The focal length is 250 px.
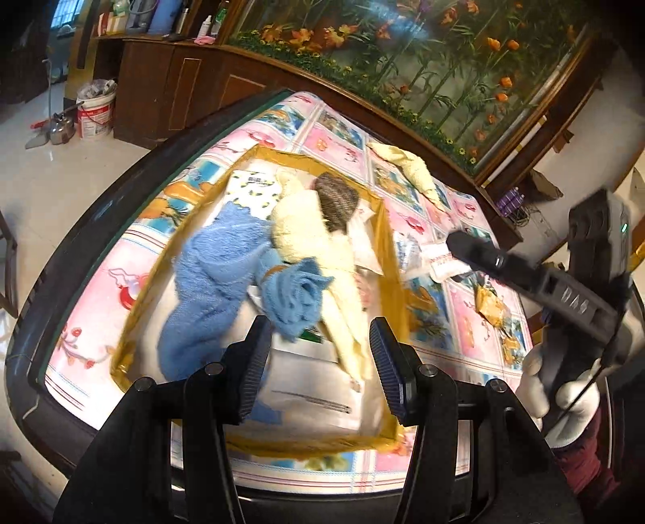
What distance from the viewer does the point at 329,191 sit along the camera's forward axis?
0.227 meters

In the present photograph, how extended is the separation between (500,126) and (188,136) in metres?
1.726

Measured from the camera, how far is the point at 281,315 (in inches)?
5.86

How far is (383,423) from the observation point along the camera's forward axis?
151mm

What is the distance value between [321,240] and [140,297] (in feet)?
0.451

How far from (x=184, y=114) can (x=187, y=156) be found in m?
1.337

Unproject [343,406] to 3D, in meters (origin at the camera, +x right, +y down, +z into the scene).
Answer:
(0.017, 0.102, 0.158)

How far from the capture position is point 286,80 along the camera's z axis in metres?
1.038

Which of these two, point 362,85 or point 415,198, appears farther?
point 362,85

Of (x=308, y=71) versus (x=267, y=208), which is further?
(x=308, y=71)

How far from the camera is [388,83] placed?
1073 mm

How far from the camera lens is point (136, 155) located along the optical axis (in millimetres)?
1112

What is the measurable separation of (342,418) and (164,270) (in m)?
0.160

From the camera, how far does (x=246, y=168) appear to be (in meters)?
0.276

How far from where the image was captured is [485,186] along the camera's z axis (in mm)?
1493

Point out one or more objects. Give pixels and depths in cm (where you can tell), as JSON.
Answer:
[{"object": "rolled blue towel", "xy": [298, 294], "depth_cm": 15.2}, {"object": "bucket", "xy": [95, 109]}, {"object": "yellow-walled box", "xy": [387, 242], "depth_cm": 27.1}, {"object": "spread blue towel", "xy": [218, 262], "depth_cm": 14.0}, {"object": "long yellow towel", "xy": [311, 238], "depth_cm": 19.6}, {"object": "orange wrapper", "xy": [490, 306], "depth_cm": 36.4}]

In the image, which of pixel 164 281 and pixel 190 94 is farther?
pixel 190 94

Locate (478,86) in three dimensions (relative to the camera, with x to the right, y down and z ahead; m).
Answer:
(0.939, -1.045, 0.957)
